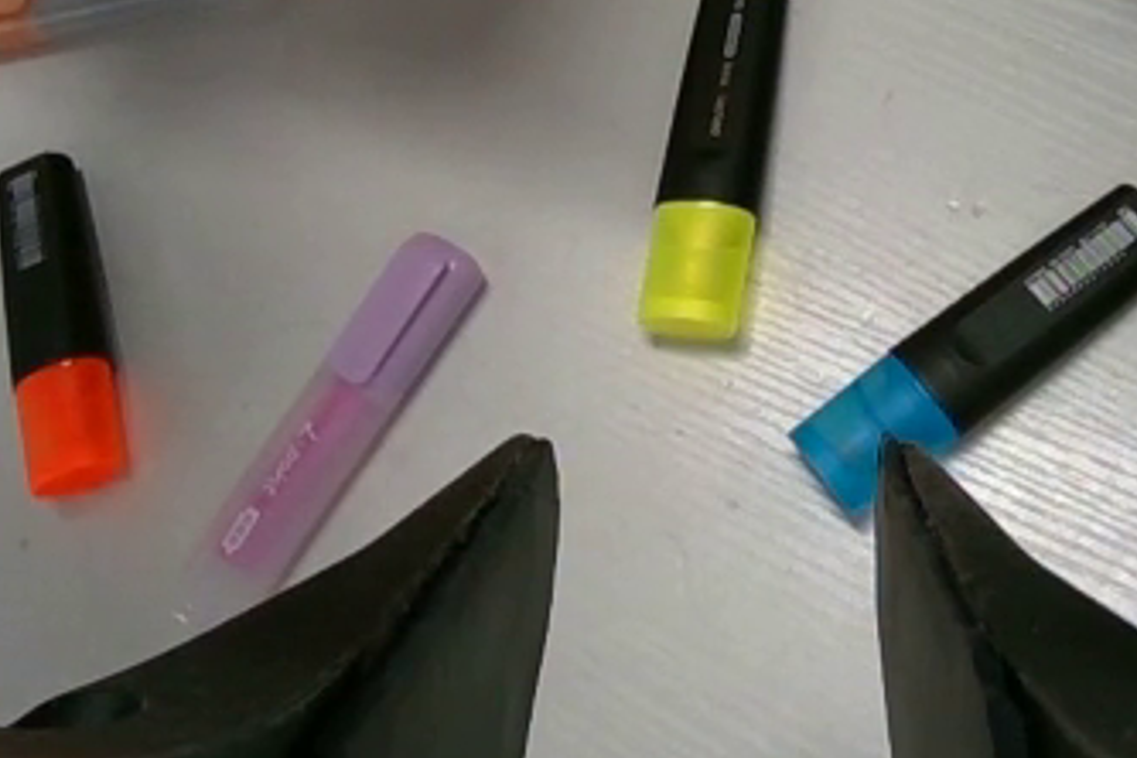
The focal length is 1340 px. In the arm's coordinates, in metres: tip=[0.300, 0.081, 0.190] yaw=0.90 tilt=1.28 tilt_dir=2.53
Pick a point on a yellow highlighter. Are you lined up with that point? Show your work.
Yellow highlighter: pixel (725, 97)
Where the gripper would land if it went straight down: (880, 676)
Offset right in the image ≈ -0.036 m
Offset up in the image ≈ 0.147 m
Image right, in the arm's axes = (cos(yaw), sin(yaw)) = (cos(0.90), sin(0.90)) = (0.622, 0.783)
Image up, in the arm's axes = (-sin(yaw), cos(yaw)) = (-0.783, 0.622)
Move = offset right * image right + offset up * image up = -0.036 * (0.622, 0.783) + 0.147 * (-0.783, 0.622) = (-0.137, 0.063) m
New position = tip + move = (0.300, 0.081) + (-0.137, 0.063) = (0.163, 0.144) m
Distance to move = sqrt((-0.137)^2 + 0.063^2) = 0.151 m
Lined up (within 0.02 m)? 0.151 >= 0.02, so no
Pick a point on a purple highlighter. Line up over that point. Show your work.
Purple highlighter: pixel (431, 285)
Where the gripper would land if it went straight down: (880, 676)
Offset right in the image ≈ -0.114 m
Offset up in the image ≈ 0.099 m
Image right, in the arm's axes = (cos(yaw), sin(yaw)) = (cos(0.90), sin(0.90)) = (0.622, 0.783)
Image up, in the arm's axes = (-sin(yaw), cos(yaw)) = (-0.783, 0.622)
Move = offset right * image right + offset up * image up = -0.114 * (0.622, 0.783) + 0.099 * (-0.783, 0.622) = (-0.148, -0.028) m
New position = tip + move = (0.300, 0.081) + (-0.148, -0.028) = (0.152, 0.053) m
Distance to move = sqrt((-0.148)^2 + (-0.028)^2) = 0.151 m
Lined up before the move (within 0.02 m)? 0.151 >= 0.02, so no
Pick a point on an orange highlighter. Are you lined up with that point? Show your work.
Orange highlighter: pixel (42, 216)
Where the gripper would land if it went straight down: (880, 676)
Offset right in the image ≈ -0.239 m
Offset up in the image ≈ 0.129 m
Image right, in the arm's axes = (cos(yaw), sin(yaw)) = (cos(0.90), sin(0.90)) = (0.622, 0.783)
Image up, in the arm's axes = (-sin(yaw), cos(yaw)) = (-0.783, 0.622)
Move = offset right * image right + offset up * image up = -0.239 * (0.622, 0.783) + 0.129 * (-0.783, 0.622) = (-0.250, -0.107) m
New position = tip + move = (0.300, 0.081) + (-0.250, -0.107) = (0.050, -0.026) m
Distance to move = sqrt((-0.250)^2 + (-0.107)^2) = 0.272 m
Lined up (within 0.02 m)? 0.272 >= 0.02, so no
